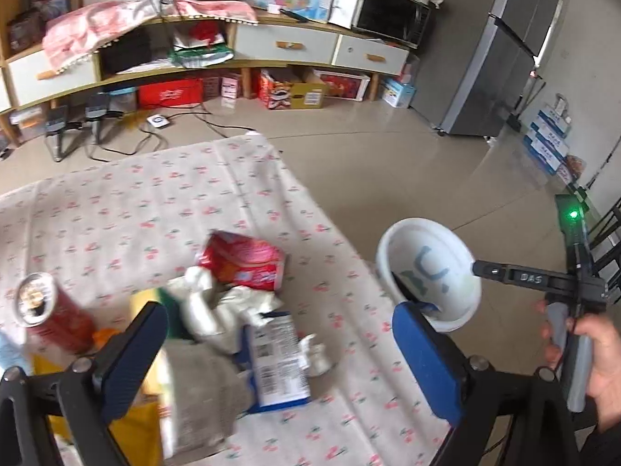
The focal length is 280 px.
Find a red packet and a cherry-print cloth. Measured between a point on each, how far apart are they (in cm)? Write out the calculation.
Red packet: at (242, 260), depth ≈ 27.6 cm
Cherry-print cloth: at (129, 213), depth ≈ 31.9 cm
Difference in the image plane ≈ 15.8 cm
Depth difference = 31.9 - 27.6 = 4.3 cm
Total distance = sqrt(difference in the image plane^2 + depth difference^2) = sqrt(15.8^2 + 4.3^2) = 16.4 cm
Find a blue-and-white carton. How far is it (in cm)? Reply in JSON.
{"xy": [279, 363], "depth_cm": 22.1}
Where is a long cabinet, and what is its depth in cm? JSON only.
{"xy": [198, 58], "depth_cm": 88.9}
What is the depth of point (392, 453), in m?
0.189
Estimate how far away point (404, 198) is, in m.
0.946
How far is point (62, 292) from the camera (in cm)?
17.7
